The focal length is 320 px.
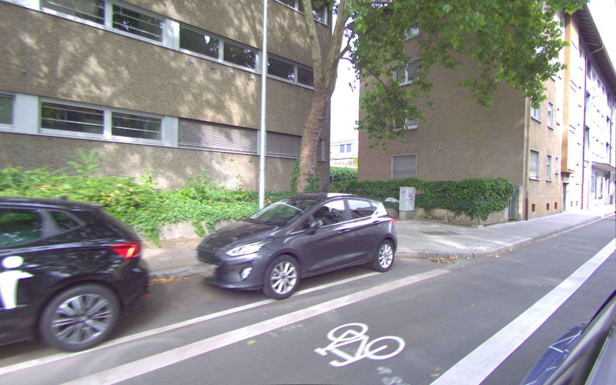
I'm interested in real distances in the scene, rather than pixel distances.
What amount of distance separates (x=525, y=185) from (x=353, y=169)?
69.7ft

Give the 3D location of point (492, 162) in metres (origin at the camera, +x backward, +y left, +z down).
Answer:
(-16.33, -9.65, -1.29)

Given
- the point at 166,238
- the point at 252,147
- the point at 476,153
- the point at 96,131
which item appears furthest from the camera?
the point at 476,153

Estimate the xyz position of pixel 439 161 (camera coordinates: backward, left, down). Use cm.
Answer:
(-1847, -783, -152)

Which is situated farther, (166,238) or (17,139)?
(17,139)

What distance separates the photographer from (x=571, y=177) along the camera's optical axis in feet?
71.2

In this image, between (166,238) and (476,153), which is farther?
(476,153)

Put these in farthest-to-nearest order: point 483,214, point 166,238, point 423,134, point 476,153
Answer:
point 423,134 > point 476,153 > point 483,214 > point 166,238

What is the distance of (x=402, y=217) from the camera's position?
13.4 meters

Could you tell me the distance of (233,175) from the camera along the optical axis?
1452 cm

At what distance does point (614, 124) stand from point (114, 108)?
48.7m

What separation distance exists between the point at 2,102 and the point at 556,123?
84.5 feet

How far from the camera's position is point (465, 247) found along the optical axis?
8140mm

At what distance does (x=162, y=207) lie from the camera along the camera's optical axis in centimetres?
770

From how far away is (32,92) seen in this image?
9.98 metres

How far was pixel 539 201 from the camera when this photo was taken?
16.7 m

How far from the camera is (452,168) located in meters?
17.9

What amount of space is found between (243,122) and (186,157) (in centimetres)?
314

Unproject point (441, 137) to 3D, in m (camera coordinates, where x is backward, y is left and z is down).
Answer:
(-18.38, -7.92, -2.87)

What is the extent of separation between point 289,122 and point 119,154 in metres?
8.05

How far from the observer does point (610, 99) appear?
110 ft

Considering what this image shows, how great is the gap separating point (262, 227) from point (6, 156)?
9.80m

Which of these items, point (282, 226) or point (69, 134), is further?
point (69, 134)
